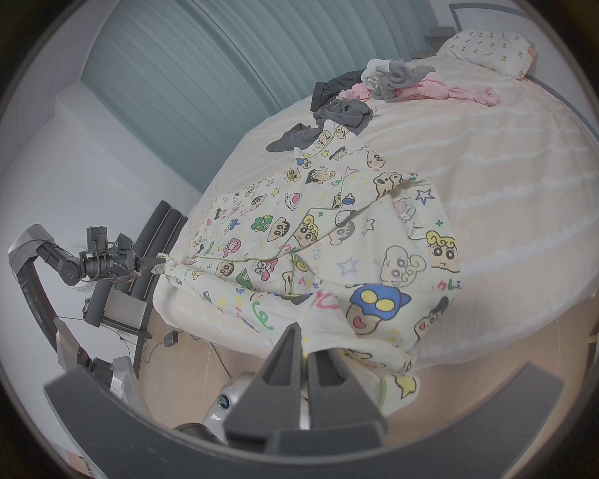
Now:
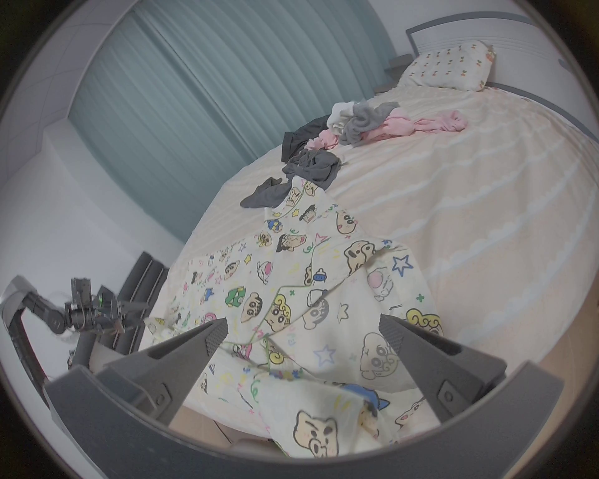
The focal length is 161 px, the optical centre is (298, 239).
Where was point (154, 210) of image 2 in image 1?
[173, 160]
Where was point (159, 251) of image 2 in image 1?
[178, 201]
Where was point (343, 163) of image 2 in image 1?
[374, 114]
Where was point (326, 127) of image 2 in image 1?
[359, 81]
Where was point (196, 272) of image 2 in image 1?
[219, 209]
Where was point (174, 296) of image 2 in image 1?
[196, 232]
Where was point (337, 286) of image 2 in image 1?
[364, 209]
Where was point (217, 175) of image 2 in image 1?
[239, 125]
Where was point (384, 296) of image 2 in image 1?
[406, 220]
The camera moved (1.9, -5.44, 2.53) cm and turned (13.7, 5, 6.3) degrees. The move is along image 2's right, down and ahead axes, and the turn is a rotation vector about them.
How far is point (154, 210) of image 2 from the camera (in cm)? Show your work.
Match in image 1: (173, 160)
Lens distortion: too large to triangulate
Estimated depth: about 165.4 cm
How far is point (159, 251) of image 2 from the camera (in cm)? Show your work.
Match in image 1: (178, 201)
Lens distortion: too large to triangulate
Estimated depth: about 171.7 cm
